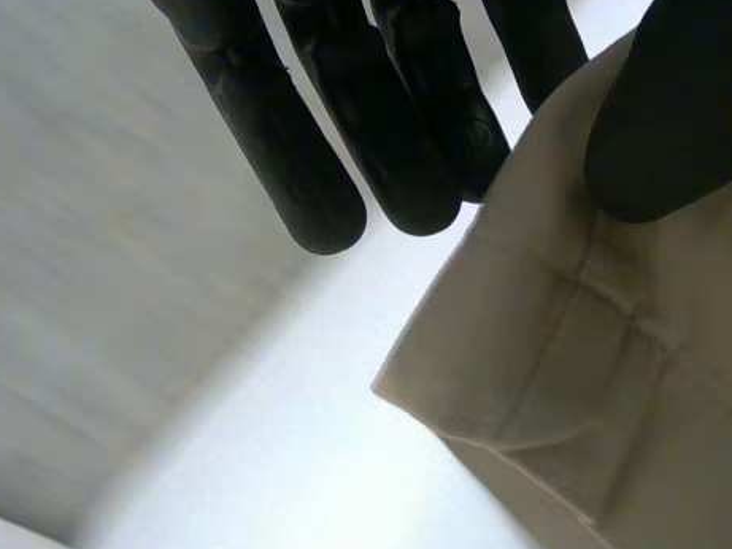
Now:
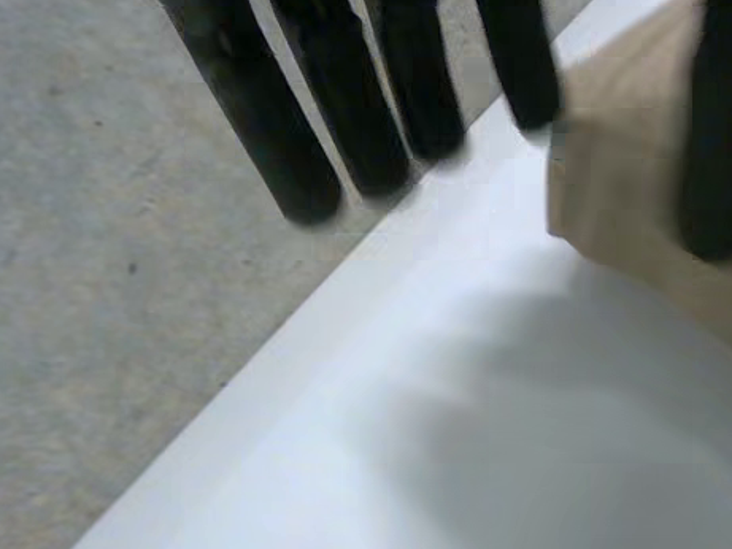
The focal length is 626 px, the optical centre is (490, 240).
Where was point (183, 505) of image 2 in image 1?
[323, 363]
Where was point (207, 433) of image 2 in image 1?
[327, 316]
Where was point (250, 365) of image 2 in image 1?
[349, 269]
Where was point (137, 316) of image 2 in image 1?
[274, 235]
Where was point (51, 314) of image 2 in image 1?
[222, 235]
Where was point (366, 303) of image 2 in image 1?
[433, 242]
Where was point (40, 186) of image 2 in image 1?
[209, 148]
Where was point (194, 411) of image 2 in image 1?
[313, 297]
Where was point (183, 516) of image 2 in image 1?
[326, 370]
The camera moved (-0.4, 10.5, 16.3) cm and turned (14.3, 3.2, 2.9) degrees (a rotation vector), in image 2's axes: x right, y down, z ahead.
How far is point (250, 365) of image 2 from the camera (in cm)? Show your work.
Match in image 1: (349, 269)
Lens distortion: small
Without the rotation = (349, 269) rotated by (-14.3, -3.2, -2.9) degrees = (310, 441)
Disparity in y = 441 − 365 = 76 px
Pixels from centre = 441 − 240 = 201 px
Depth = (focal length × move down − pixels from centre × move ahead) / disparity = (626 × 10.5 − 201 × 16.3) / 76 = (6573 − 3276.3) / 76 = 3296.7 / 76 = 43.4 cm
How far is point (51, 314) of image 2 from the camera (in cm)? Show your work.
Match in image 1: (222, 235)
Lens distortion: small
Without the rotation = (222, 235) rotated by (-14.3, -3.2, -2.9) degrees = (174, 412)
Disparity in x = 174 − 51 = 123 px
Pixels from centre = 174 − 490 = -316 px
Depth = (focal length × move right − pixels from centre × move ahead) / disparity = (626 × (-0.4) − (-316) × 16.3) / 123 = (-250.4 − (-5150.8)) / 123 = 4900.4 / 123 = 39.8 cm
